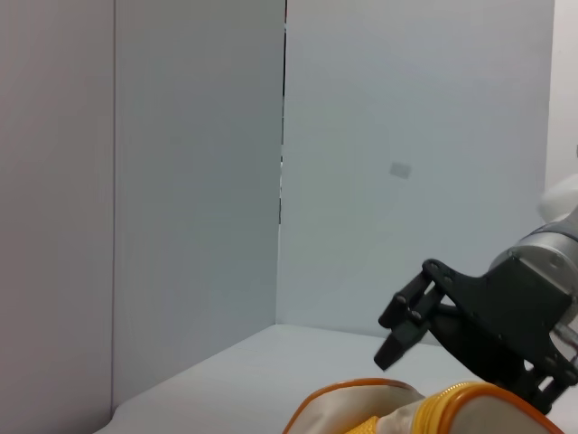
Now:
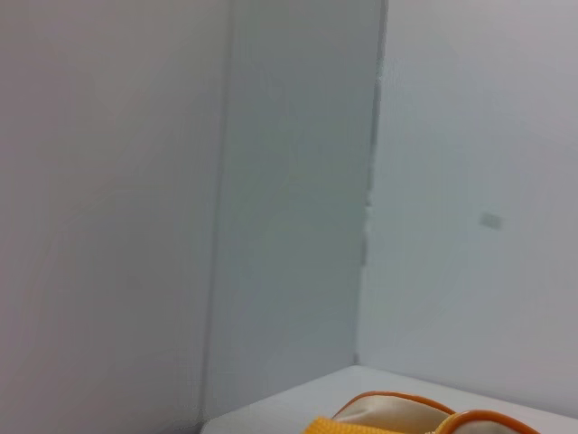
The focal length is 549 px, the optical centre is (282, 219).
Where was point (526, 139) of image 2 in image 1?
[429, 86]
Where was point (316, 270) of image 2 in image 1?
[229, 234]
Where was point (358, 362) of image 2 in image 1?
[279, 320]
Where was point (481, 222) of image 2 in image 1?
[391, 172]
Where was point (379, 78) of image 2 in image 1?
[282, 26]
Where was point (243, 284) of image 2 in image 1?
[149, 256]
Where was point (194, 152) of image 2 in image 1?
[77, 116]
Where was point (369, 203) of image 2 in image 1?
[280, 160]
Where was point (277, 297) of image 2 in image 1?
[189, 266]
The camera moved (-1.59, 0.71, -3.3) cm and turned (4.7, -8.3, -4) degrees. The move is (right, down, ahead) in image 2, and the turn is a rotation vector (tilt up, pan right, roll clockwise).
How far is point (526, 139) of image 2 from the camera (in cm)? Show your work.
Match in image 1: (429, 86)
Lens distortion: small
Without the rotation = (429, 86) rotated by (-4.7, 8.3, 4) degrees = (523, 141)
Parallax in x = 523 - 526 = -3 px, too small to triangulate
Estimated depth: about 83.1 cm
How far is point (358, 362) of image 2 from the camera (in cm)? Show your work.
Match in image 1: (279, 320)
Lens distortion: small
Without the rotation = (279, 320) rotated by (-4.7, 8.3, 4) degrees = (351, 371)
Parallax in y = 371 - 362 = 9 px, too small to triangulate
Estimated depth: about 95.3 cm
